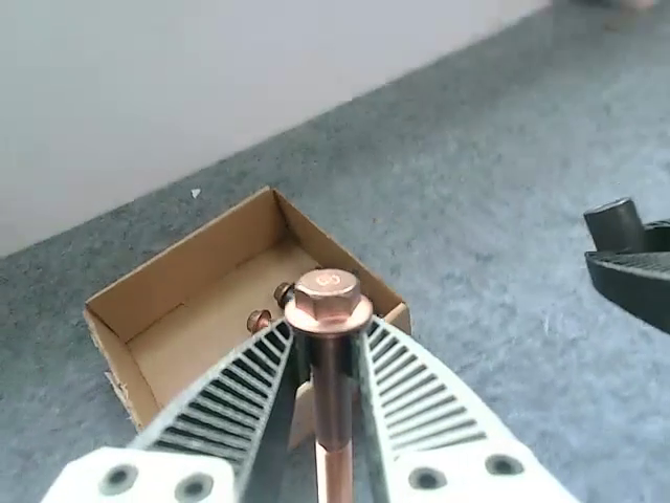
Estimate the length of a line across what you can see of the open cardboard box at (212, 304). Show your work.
True size ≈ 16.4 cm
Edges: (97, 346), (351, 255)
Size in the image = sqrt((351 - 97)^2 + (346 - 255)^2) = 270 px
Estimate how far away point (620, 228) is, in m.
0.18
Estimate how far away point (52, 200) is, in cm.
42.0
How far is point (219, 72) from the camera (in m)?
0.42
